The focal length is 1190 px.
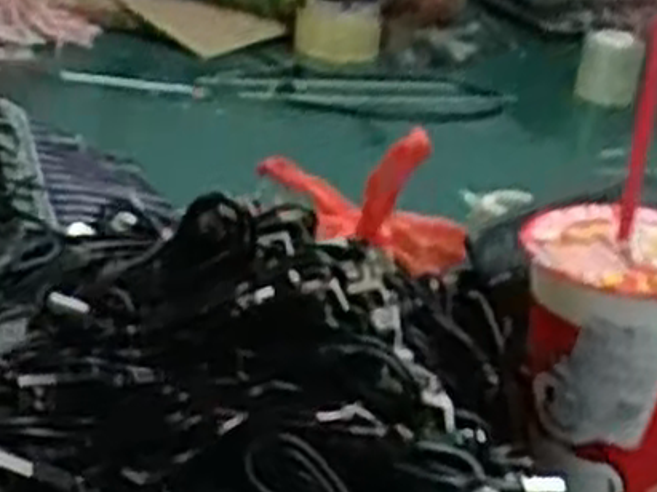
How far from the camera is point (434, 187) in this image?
1.038 metres

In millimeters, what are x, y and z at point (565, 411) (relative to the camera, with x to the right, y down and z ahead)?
(103, 72, 531)

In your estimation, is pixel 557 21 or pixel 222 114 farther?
pixel 557 21

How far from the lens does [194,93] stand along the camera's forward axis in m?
1.177

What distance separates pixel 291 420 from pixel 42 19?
102.5 centimetres

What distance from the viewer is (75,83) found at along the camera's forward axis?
1.211 meters

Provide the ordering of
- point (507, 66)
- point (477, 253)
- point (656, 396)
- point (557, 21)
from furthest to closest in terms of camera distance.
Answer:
point (557, 21) > point (507, 66) > point (477, 253) > point (656, 396)

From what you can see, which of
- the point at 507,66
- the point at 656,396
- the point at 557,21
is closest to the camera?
the point at 656,396

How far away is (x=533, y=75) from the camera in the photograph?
1347 millimetres

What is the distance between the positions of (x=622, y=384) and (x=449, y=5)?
3.392 feet

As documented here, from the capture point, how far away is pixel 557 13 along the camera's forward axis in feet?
5.050

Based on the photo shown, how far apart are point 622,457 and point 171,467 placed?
0.754 ft

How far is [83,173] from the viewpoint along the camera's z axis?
2.606ft

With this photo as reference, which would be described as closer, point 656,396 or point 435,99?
point 656,396

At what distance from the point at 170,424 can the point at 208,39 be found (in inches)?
41.55

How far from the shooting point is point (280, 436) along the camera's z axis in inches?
15.19

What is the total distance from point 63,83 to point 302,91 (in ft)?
0.804

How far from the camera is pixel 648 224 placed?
0.546 metres

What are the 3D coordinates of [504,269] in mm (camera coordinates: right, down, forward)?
(90, 12, 622)

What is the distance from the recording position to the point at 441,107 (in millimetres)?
1256

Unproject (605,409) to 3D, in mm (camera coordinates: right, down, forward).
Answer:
(117, 69, 516)

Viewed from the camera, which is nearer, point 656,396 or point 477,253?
point 656,396

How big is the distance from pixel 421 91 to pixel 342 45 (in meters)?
0.154
